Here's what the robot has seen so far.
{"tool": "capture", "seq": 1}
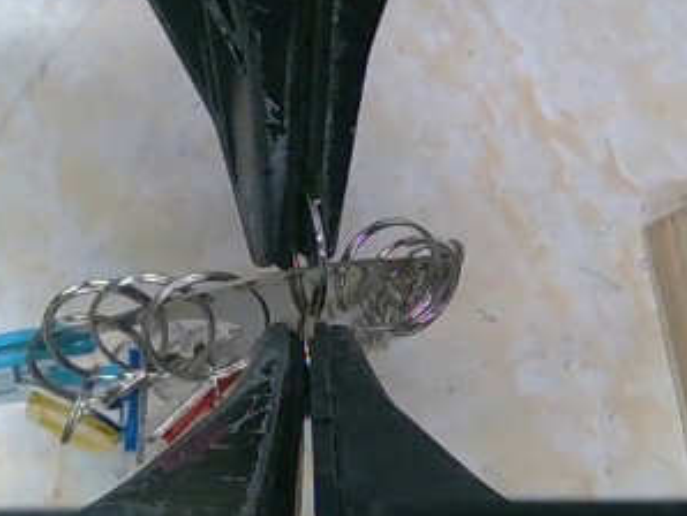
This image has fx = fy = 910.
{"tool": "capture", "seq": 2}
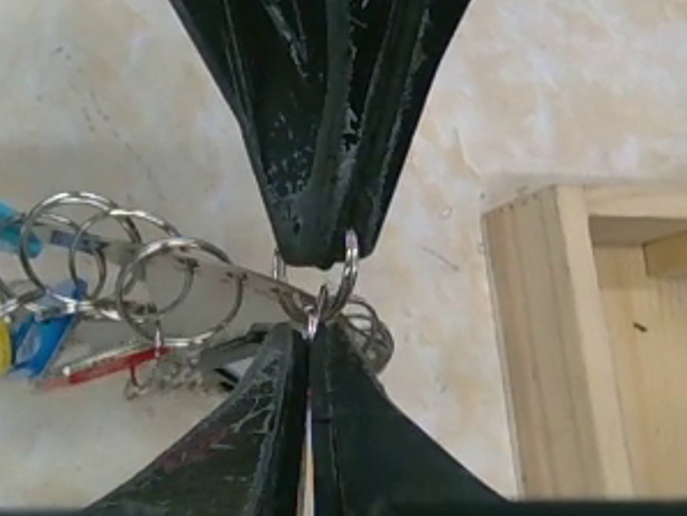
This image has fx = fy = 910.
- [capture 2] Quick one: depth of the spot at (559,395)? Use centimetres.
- 36.6 cm
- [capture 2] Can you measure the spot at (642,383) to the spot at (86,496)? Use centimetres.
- 26.0 cm
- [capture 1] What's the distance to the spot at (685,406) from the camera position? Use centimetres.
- 36.6 cm
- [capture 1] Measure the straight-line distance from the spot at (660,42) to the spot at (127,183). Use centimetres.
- 25.2 cm
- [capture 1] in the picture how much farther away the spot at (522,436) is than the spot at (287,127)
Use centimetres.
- 20.9 cm
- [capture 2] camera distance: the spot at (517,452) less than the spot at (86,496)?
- nope
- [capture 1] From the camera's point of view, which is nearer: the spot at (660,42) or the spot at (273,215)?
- the spot at (273,215)
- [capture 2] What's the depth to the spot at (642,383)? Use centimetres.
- 43.0 cm
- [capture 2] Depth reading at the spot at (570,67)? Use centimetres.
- 46.0 cm
